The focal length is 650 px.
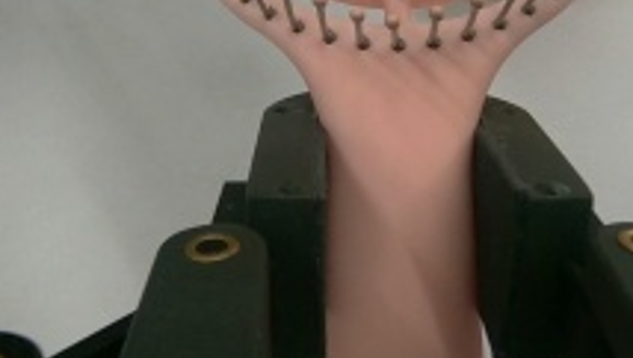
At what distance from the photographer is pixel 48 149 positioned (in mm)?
205

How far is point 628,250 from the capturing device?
0.071 metres

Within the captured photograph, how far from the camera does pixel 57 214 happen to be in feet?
0.628

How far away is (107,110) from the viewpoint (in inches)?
8.41

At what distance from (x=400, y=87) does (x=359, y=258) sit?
0.084 ft

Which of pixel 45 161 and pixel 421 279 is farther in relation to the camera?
pixel 45 161

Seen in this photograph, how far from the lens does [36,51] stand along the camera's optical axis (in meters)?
0.229

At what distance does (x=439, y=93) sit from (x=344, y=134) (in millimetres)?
15

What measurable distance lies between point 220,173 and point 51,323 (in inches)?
2.48

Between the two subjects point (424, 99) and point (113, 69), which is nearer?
point (424, 99)

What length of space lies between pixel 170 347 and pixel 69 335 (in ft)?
0.411

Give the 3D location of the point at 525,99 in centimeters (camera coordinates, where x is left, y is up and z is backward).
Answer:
(-7.2, 2.8, -21.9)

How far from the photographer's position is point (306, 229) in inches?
3.05

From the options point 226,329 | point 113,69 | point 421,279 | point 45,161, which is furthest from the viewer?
point 113,69

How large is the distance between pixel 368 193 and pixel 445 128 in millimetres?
15

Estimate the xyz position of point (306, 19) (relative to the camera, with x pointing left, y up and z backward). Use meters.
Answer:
(0.001, 0.023, -0.093)

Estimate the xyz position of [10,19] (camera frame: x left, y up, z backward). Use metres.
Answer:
(0.111, 0.058, -0.237)

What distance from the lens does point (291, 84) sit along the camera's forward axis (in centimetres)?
22.1

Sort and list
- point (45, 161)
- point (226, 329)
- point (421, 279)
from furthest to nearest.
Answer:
1. point (45, 161)
2. point (421, 279)
3. point (226, 329)

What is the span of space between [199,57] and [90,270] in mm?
85

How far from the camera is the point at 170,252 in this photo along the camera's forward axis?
0.073m

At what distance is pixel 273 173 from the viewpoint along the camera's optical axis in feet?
0.274

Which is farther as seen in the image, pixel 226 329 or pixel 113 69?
pixel 113 69
